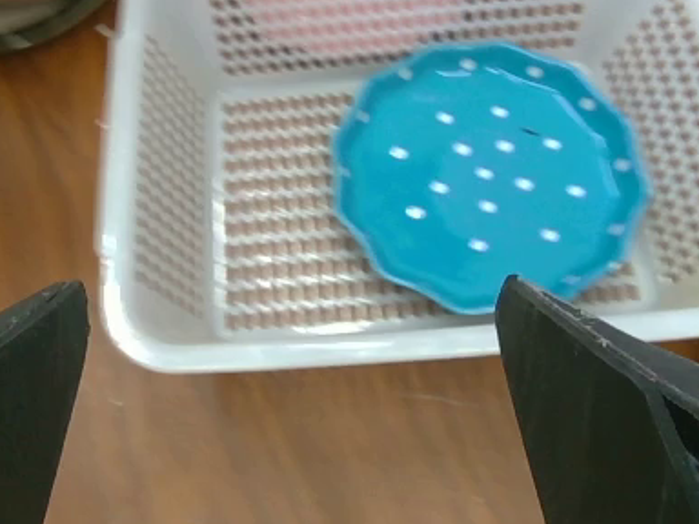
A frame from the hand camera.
On the horizontal axis of the image, the blue plate @ [486, 166] is positioned relative to the gripper on the right.
In image terms, the vertical direction the white plastic bin @ [243, 48] must move to reach the blue plate @ [486, 166] is down.
The side of the image the white plastic bin @ [243, 48] must move toward to reach the blue plate @ [486, 166] is the right.
